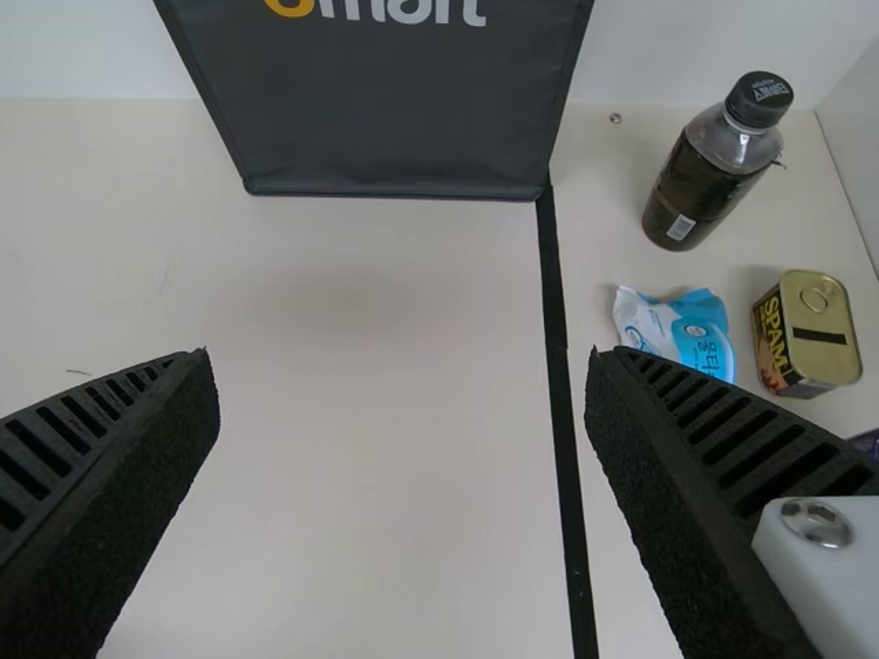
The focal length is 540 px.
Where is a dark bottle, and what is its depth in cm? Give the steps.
Pixel: (708, 173)
Opposite edges: (644, 233), (790, 86)
Apparent size = sqrt((790 - 644)**2 + (233 - 86)**2) = 207 px
Actual size ~ 17.3 cm
Distance from the camera = focal length * actual size / apparent size = 540 * 17.3 / 207 = 45.1 cm
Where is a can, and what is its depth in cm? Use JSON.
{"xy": [808, 337], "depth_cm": 44.2}
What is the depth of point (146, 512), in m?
0.084
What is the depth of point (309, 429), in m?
0.442
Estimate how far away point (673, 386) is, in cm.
9.7
